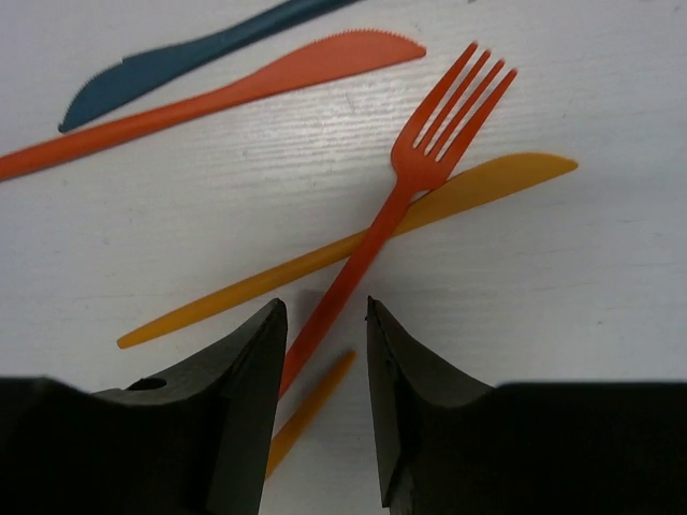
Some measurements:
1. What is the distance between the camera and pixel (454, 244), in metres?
0.156 meters
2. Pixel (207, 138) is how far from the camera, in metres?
0.155 meters
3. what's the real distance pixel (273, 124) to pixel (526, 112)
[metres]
0.089 meters
